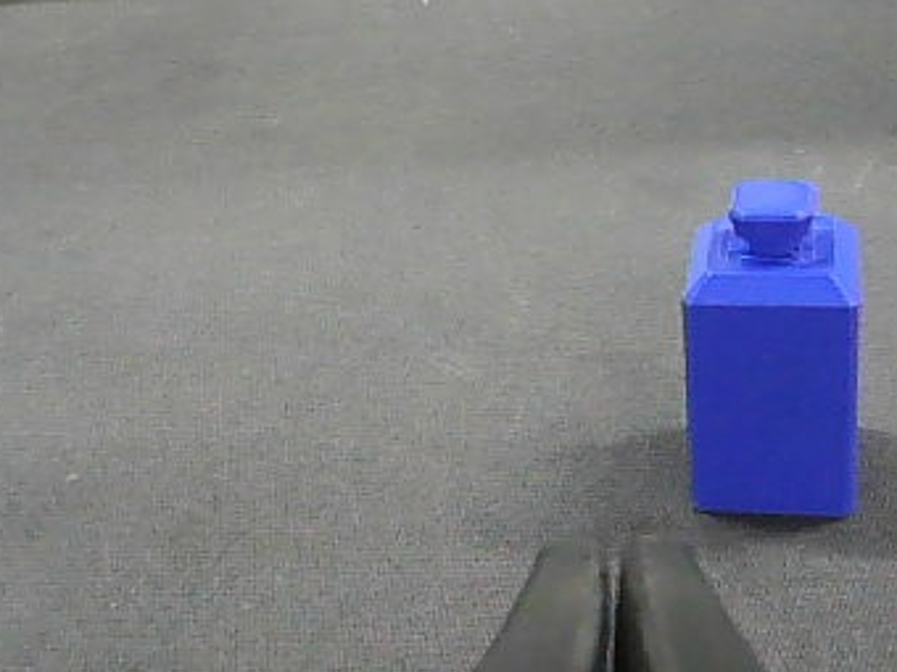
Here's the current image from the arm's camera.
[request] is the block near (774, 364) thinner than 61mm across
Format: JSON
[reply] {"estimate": true}
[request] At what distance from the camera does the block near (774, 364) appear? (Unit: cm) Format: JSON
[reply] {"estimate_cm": 34.0}
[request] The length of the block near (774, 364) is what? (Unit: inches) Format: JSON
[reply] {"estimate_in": 3.7}
